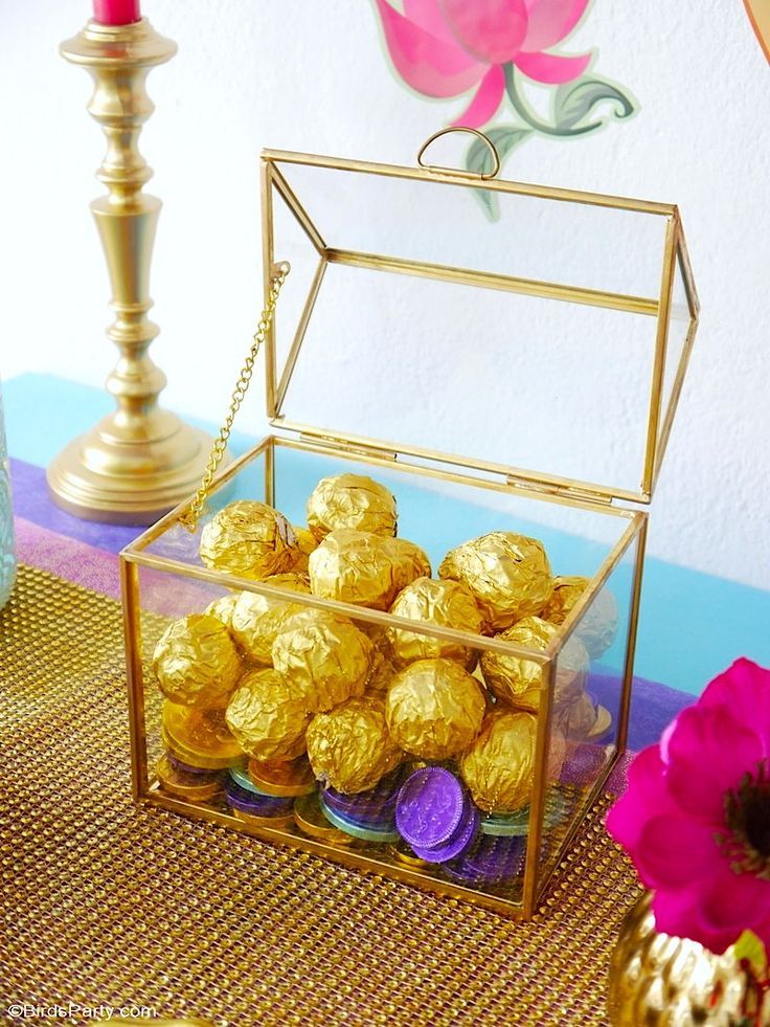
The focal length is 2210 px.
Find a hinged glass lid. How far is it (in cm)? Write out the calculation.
Pixel: (476, 322)
Edge pixels: (266, 260), (680, 379)
Size in the image = √((680 - 266)² + (379 - 260)²) = 431 px
Physical size ≈ 15.0 cm
Depth = focal length · physical size / size in the image = 2210 · 15.0 / 431 = 76.9 cm
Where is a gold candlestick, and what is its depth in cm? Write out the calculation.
Pixel: (128, 224)
Edge pixels: (119, 27), (132, 521)
Size in the image = √((132 - 119)² + (521 - 27)²) = 494 px
Physical size ≈ 21.1 cm
Depth = focal length · physical size / size in the image = 2210 · 21.1 / 494 = 94.4 cm
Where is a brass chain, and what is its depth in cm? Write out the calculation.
Pixel: (235, 399)
Edge pixels: (189, 531), (286, 263)
Size in the image = √((286 - 189)² + (531 - 263)²) = 285 px
Physical size ≈ 9.8 cm
Depth = focal length · physical size / size in the image = 2210 · 9.8 / 285 = 76.0 cm
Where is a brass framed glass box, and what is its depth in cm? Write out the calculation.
Pixel: (451, 392)
Edge pixels: (383, 873), (498, 182)
Size in the image = √((498 - 383)² + (873 - 182)²) = 701 px
Physical size ≈ 24.0 cm
Depth = focal length · physical size / size in the image = 2210 · 24.0 / 701 = 75.7 cm
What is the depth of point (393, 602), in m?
0.711
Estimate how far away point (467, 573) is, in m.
0.718
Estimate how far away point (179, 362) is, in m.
1.094
